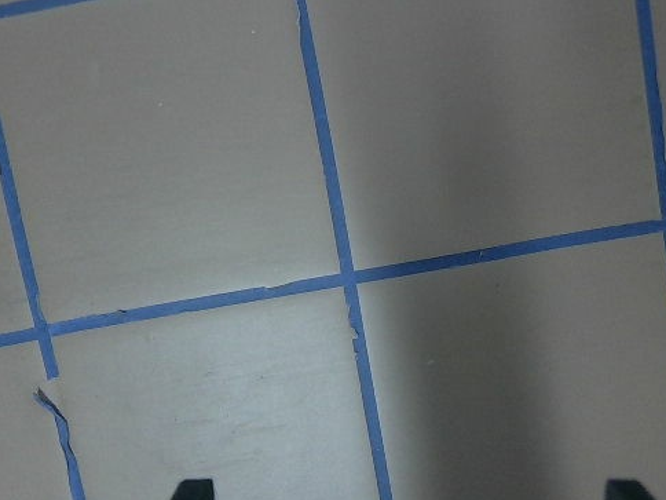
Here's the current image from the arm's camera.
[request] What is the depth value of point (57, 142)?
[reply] 48 cm
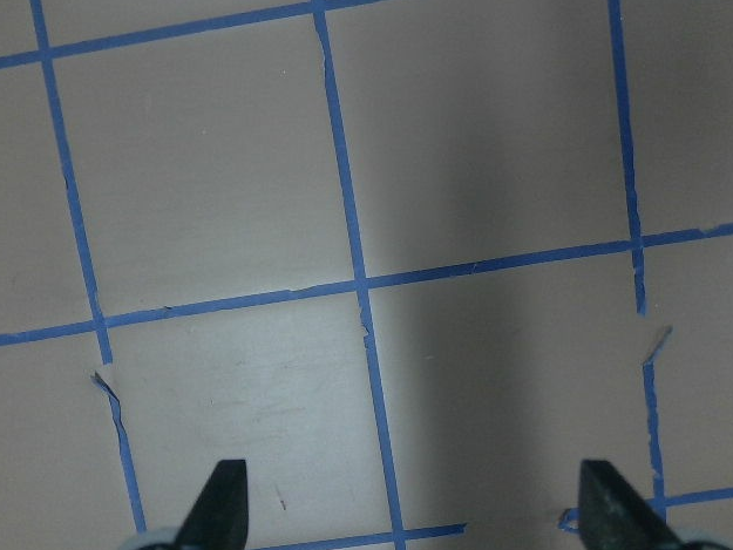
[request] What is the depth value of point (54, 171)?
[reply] 48 cm
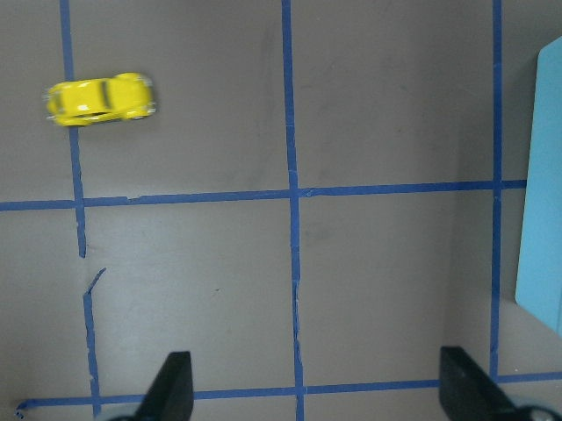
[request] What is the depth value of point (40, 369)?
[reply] 48 cm
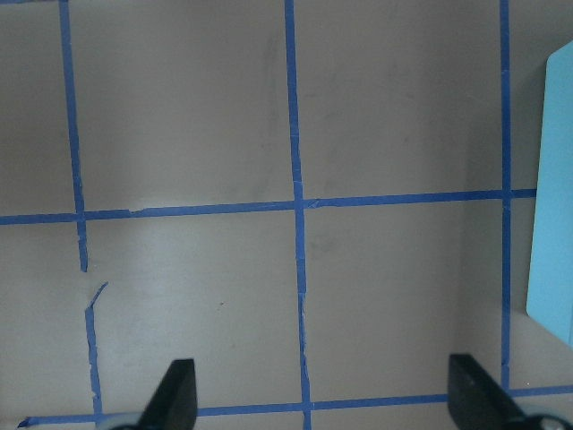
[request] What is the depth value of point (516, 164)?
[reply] 47 cm
